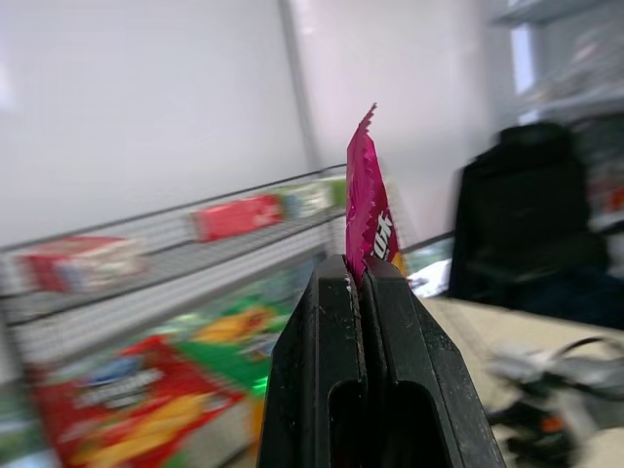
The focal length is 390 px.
Prompt: Is the surface at (x=357, y=326) nearer to the camera than the surface at (x=565, y=443), or the other way round?
Response: the surface at (x=357, y=326)

Prompt: What distance is the surface at (x=366, y=267) from the camera at?
Response: 83 millimeters

Prompt: What is the distance between the camera and the surface at (x=576, y=452)?
Response: 317 millimeters

Prompt: Depth of the surface at (x=214, y=428) from the viewer?
Response: 336 millimeters

Prompt: Please estimate how far the surface at (x=576, y=452) lies from the surface at (x=366, y=267).
Response: 360 millimeters

Prompt: I want to know how far the surface at (x=552, y=390) is from the camera.
Response: 334 millimeters

Prompt: Where along the depth axis is the surface at (x=136, y=396), counting from the camera?
Response: 377 millimeters

